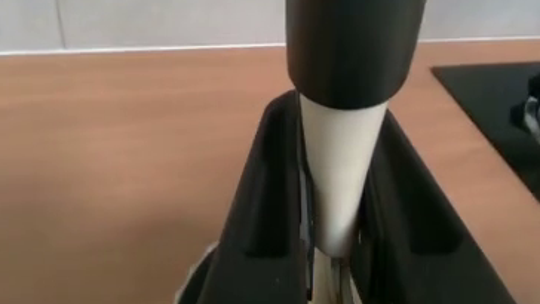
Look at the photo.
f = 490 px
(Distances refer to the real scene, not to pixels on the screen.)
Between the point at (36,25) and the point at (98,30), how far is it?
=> Approximately 7.2 cm.
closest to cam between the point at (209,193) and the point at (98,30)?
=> The point at (209,193).
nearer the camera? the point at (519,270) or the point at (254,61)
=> The point at (519,270).
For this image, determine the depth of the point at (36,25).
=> Approximately 59.1 cm.
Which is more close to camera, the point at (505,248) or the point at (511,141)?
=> The point at (505,248).
